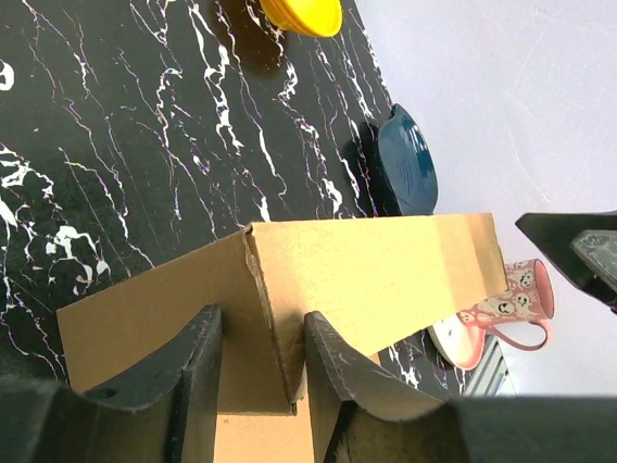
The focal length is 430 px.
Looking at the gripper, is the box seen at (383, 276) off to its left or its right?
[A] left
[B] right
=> [B] right
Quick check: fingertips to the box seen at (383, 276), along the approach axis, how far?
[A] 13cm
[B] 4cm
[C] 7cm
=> [B] 4cm
